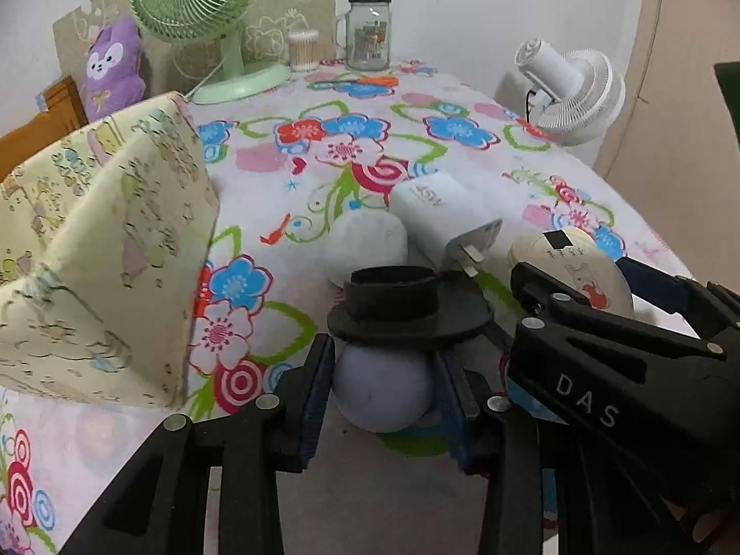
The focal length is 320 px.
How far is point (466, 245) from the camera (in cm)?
16.9
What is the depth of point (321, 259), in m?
0.183
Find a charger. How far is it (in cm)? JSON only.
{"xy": [439, 213], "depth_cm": 17.4}
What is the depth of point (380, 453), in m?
0.114
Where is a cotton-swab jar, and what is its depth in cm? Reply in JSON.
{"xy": [303, 51], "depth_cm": 45.1}
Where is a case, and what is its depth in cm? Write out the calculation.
Location: (367, 244)
Edge pixels: (324, 257), (404, 227)
Size in the image = √((404 − 324)² + (257 − 227)²) = 85 px
Actual size ≈ 4.7 cm
Depth = focal length × actual size / size in the image = 320 × 4.7 / 85 = 17.7 cm
